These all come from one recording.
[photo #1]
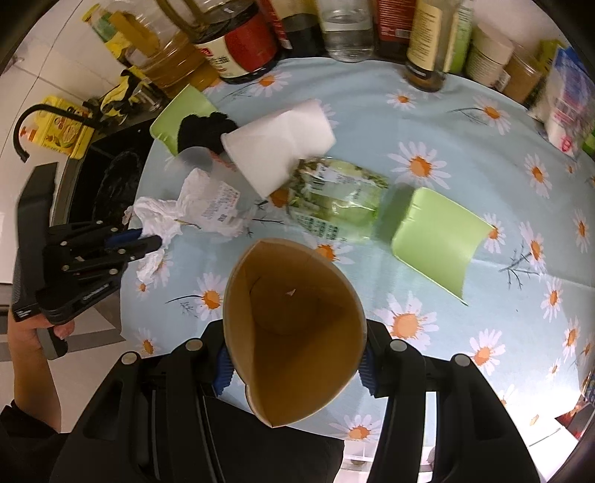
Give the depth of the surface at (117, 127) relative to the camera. Roughly 14.0 in.
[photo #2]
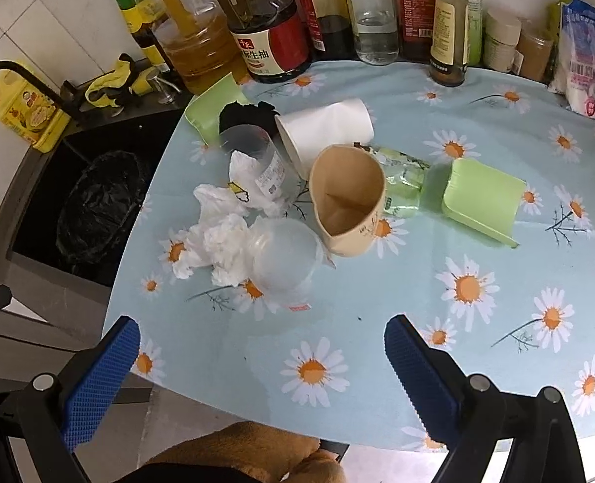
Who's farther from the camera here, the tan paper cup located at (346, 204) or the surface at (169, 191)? The surface at (169, 191).
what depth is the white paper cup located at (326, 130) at Roughly 11.0 in.
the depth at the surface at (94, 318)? Roughly 12.6 in.
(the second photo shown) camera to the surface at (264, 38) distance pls Roughly 12.7 in.
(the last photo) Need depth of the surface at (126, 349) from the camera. Roughly 3.5 in.
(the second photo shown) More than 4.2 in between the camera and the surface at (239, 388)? Yes.
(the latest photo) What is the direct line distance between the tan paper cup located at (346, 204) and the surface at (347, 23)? Roughly 10.6 in.
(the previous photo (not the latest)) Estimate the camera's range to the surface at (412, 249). Roughly 6.4 in.
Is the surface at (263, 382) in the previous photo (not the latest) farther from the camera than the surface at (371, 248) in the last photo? No.
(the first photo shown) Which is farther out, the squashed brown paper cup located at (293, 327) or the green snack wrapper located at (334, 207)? The green snack wrapper.
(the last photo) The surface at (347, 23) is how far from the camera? Roughly 13.1 in.
